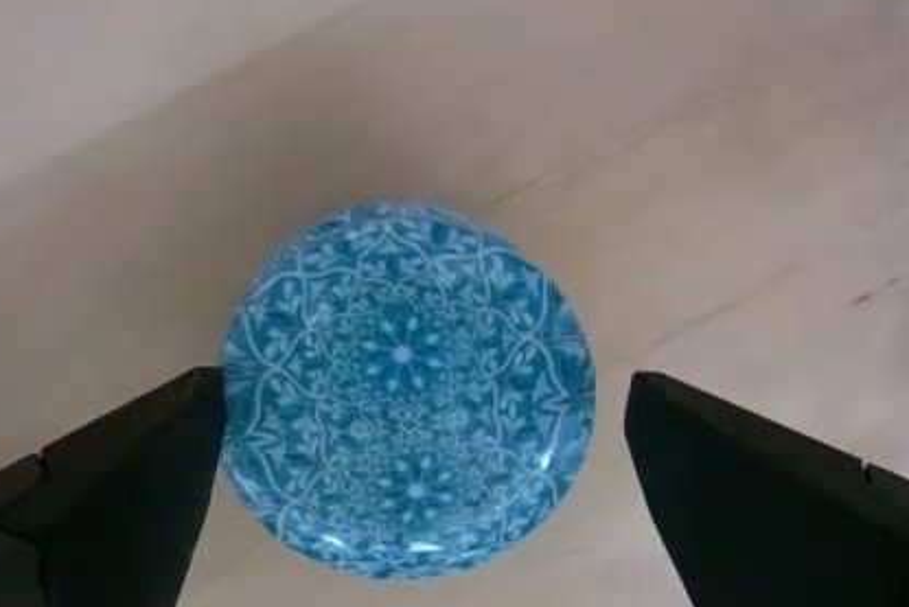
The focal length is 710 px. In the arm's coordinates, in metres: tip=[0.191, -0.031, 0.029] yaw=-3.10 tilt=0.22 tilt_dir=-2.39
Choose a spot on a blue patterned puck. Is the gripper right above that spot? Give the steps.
Blue patterned puck: pixel (404, 391)
Where the gripper would land: (416, 390)
Error right in the image ≈ -0.002 m
Error up in the image ≈ 0.000 m
Image right, in the arm's axes = (cos(yaw), sin(yaw)) = (cos(-3.10), sin(-3.10)) = (-0.999, -0.042)
Image up, in the arm's axes = (-sin(yaw), cos(yaw)) = (0.042, -0.999)
Move = error right × image right + error up × image up = -0.002 × (-0.999, -0.042) + 0.000 × (0.042, -0.999) = (0.002, 0.000) m
Target = tip + move = (0.191, -0.031) + (0.002, 0.000) = (0.193, -0.031) m
Distance to move = √(0.002² + 0.000²) = 0.002 m
Lined up (within 0.02 m)? 0.002 < 0.02, so yes
